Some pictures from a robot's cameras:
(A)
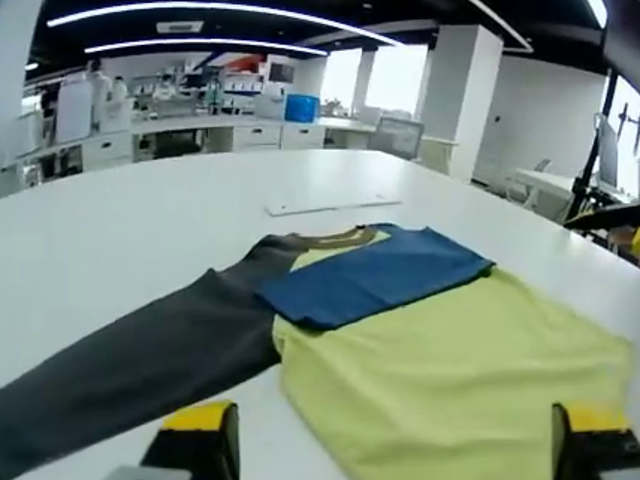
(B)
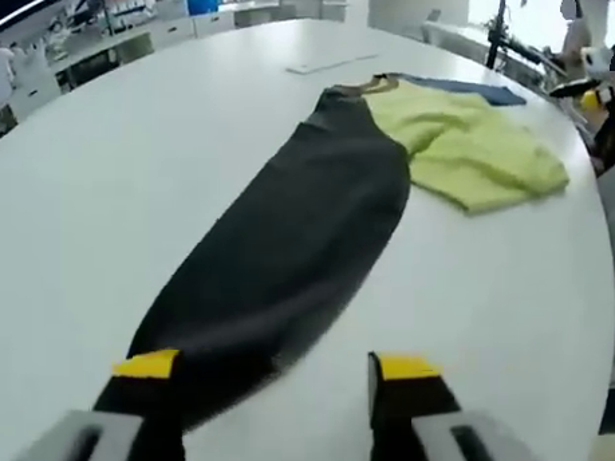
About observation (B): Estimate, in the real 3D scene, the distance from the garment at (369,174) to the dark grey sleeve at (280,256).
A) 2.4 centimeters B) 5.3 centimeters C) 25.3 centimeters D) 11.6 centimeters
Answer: D
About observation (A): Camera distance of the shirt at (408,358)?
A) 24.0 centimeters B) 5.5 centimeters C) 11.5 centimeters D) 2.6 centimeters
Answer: A
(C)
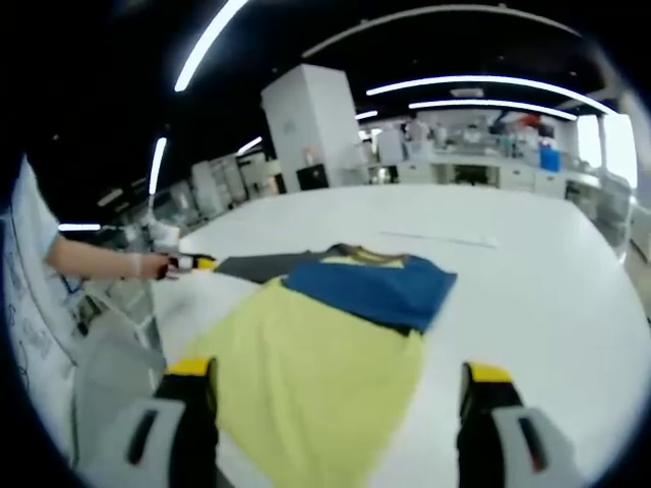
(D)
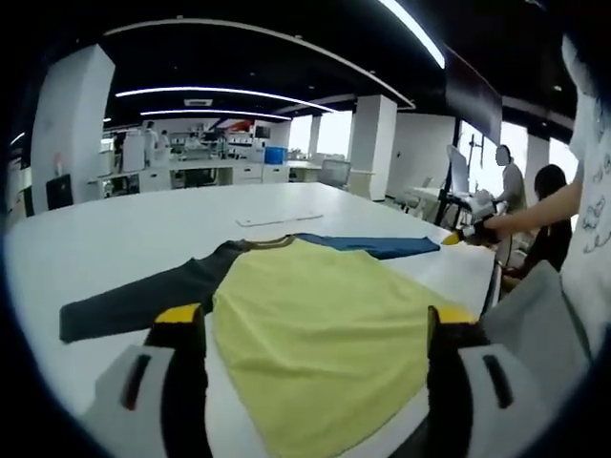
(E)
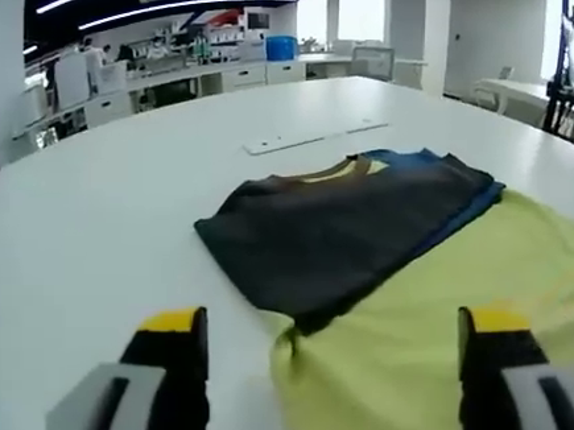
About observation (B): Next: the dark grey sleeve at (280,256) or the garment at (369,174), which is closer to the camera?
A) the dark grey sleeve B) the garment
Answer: A
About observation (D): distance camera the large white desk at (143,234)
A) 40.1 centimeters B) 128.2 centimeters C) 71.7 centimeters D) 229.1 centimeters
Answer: A
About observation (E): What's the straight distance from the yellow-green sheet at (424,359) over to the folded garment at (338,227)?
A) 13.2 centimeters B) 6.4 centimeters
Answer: A
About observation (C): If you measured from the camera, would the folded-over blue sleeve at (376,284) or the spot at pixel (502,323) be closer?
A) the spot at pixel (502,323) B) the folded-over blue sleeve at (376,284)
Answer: A
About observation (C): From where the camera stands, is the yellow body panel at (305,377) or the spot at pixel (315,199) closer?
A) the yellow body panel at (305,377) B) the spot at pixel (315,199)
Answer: A
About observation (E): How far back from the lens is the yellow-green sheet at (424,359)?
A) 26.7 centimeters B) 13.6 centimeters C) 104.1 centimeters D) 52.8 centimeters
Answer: B
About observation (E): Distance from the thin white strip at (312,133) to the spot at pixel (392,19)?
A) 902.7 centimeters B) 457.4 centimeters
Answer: B
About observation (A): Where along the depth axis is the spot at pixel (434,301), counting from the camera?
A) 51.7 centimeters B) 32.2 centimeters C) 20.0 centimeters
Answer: B
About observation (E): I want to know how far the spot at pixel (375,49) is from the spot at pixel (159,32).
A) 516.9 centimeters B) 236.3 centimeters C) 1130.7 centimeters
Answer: A
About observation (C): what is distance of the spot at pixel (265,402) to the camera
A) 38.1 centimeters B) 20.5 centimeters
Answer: B
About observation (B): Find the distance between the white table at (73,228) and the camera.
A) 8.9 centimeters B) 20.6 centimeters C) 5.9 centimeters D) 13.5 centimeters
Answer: B
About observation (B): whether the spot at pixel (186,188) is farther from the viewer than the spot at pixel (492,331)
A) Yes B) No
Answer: A
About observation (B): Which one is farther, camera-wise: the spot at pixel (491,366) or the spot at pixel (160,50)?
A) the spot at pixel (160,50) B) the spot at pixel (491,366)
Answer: A
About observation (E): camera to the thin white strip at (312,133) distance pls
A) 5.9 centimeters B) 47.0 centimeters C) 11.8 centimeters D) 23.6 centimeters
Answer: B
